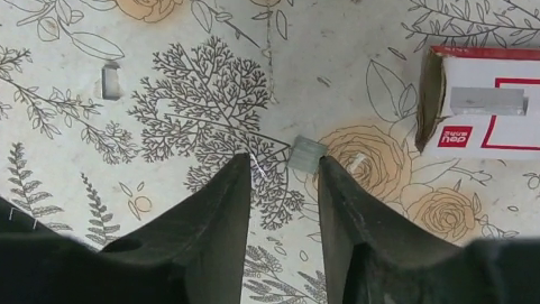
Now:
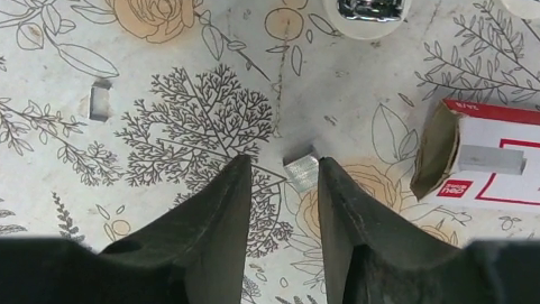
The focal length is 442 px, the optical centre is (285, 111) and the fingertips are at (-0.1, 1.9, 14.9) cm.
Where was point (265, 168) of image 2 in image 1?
[267, 136]
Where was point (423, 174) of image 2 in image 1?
[425, 128]
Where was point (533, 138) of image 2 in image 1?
[533, 75]
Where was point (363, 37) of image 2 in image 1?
out of view
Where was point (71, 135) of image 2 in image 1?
[90, 116]
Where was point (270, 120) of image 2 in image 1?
[265, 87]
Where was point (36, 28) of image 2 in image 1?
[52, 21]
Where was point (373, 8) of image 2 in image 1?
out of view
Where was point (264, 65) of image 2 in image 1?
[252, 33]
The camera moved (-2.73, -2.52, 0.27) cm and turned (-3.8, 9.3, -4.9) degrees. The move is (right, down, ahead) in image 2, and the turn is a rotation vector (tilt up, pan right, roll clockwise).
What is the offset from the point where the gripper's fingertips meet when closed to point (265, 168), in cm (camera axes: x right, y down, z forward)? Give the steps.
Same point in image 1: (267, 136)
Lens distortion: small
With the camera's turn undone = (267, 136) rotated by (3.8, -9.3, 4.9) degrees = (193, 102)
Shift in x = 193 - 265 = -72 px
Pixels from centre = 193 - 285 = -92 px
Depth = (focal length * move right - pixels from centre * move ahead) / shift = (442 * (-2.73) - (-92) * 0.27) / (-72) = (-1206.66 - (-24.84)) / (-72) = -1181.82 / (-72) = 16.4 cm
Right of the camera = (x - centre x) * depth / focal length = (265 - 285) * 16.4 / 442 = -0.7 cm
Down from the camera = (y - centre y) * depth / focal length = (168 - 111) * 16.4 / 442 = 2.1 cm
Offset = (right, down, depth) - fingertips = (-0.7, 2.1, 16.4) - (-0.1, 1.9, 14.9) = (-0.6, 0.2, 1.5) cm
Between the fingers? maybe
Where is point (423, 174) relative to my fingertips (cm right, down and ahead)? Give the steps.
Same point in image 1: (425, 128)
Lens distortion: small
With the camera's turn undone = (425, 128) rotated by (3.8, -9.3, 4.9) degrees = (349, 107)
Shift in x = 349 - 423 = -74 px
Pixels from centre = 349 - 285 = 64 px
Depth = (focal length * move right - pixels from centre * move ahead) / shift = (442 * (-2.73) - 64 * 0.27) / (-74) = (-1206.66 - 17.28) / (-74) = -1223.94 / (-74) = 16.5 cm
Right of the camera = (x - centre x) * depth / focal length = (423 - 285) * 16.5 / 442 = 5.2 cm
Down from the camera = (y - centre y) * depth / focal length = (174 - 111) * 16.5 / 442 = 2.4 cm
Offset = (right, down, depth) - fingertips = (5.2, 2.4, 16.5) - (-0.1, 1.9, 14.9) = (5.3, 0.5, 1.6) cm
Between the fingers? no
